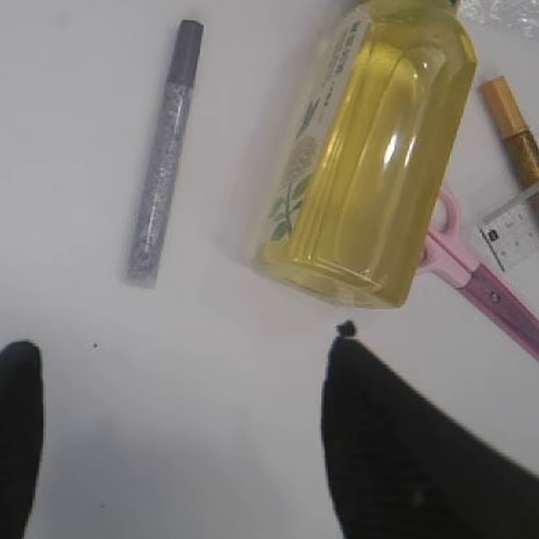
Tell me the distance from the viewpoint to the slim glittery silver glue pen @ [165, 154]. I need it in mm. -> Along the camera's viewing axis, the slim glittery silver glue pen @ [165, 154] is 305 mm out.
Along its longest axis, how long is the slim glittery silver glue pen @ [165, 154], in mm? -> The longest side of the slim glittery silver glue pen @ [165, 154] is approximately 128 mm.
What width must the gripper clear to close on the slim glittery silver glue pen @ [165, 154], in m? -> In reality, the slim glittery silver glue pen @ [165, 154] is 0.015 m wide.
